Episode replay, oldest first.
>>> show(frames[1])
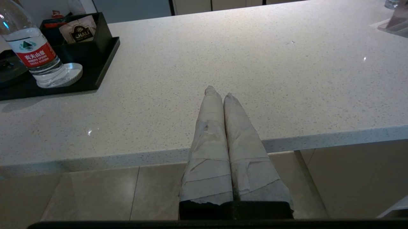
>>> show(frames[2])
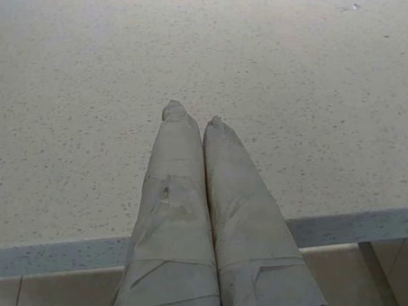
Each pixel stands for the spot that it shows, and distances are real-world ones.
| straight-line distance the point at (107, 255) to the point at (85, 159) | 8.7 cm |
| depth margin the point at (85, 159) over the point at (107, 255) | 4.8 cm |
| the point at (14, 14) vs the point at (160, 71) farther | the point at (14, 14) |
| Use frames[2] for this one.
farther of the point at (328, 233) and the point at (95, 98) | the point at (95, 98) |
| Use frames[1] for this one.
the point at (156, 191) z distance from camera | 121.6 cm |
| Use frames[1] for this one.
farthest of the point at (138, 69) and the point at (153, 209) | the point at (153, 209) |
